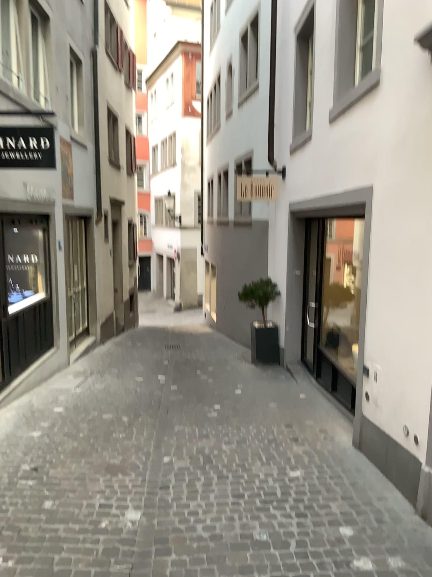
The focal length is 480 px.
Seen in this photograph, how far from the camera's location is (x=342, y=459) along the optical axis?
387 centimetres

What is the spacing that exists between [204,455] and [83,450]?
1.04 m

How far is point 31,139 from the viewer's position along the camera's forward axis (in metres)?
4.45

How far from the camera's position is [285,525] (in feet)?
9.63

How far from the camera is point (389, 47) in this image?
3492 millimetres

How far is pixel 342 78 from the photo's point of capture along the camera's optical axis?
4.53m

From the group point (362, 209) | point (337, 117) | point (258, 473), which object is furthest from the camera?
point (337, 117)

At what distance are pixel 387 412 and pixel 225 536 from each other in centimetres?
153

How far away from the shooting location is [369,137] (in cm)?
388

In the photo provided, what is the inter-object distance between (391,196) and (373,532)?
2.20 metres

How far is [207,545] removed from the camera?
274 cm

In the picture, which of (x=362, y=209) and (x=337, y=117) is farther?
(x=337, y=117)

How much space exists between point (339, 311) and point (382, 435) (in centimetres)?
143

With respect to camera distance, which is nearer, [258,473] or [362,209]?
[258,473]

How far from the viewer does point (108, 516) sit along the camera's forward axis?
305cm

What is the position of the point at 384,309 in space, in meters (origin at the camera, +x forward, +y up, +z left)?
(3.64, -0.17, -1.27)

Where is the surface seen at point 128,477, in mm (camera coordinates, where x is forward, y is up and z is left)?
(3617, -1433, 666)

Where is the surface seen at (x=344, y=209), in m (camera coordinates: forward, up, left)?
(4.50, 0.72, -1.19)

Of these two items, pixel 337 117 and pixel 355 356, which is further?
pixel 337 117

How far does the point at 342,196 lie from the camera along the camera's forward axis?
4438mm

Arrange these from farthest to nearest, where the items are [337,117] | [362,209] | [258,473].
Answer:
[337,117]
[362,209]
[258,473]

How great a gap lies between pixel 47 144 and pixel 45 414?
8.84ft

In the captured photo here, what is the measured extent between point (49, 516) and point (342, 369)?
9.66ft
